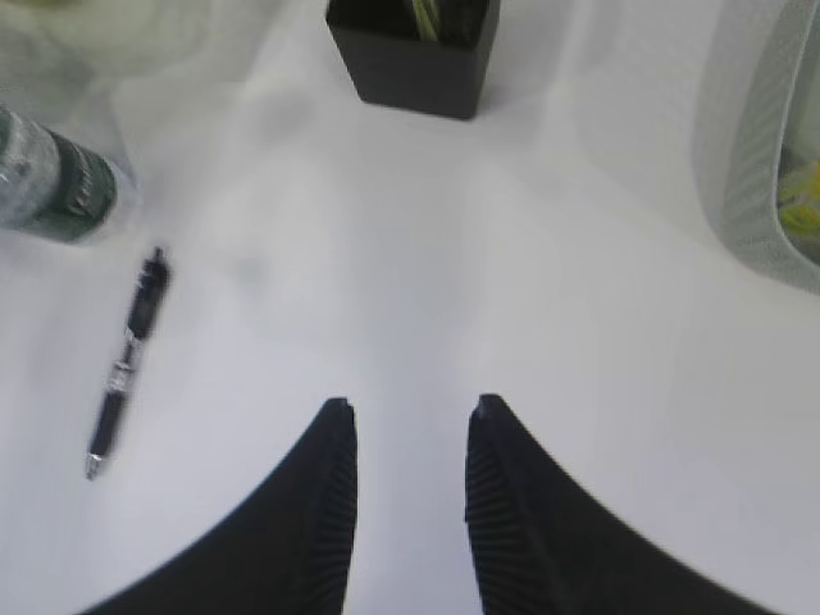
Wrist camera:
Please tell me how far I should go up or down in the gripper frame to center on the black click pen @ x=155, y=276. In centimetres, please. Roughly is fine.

Down 8 centimetres

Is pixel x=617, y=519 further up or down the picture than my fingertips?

Down

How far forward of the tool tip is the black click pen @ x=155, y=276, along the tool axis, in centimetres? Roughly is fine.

26 centimetres

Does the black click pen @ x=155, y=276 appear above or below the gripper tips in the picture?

Above

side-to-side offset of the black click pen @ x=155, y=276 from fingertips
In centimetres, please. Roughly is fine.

Left 15 centimetres

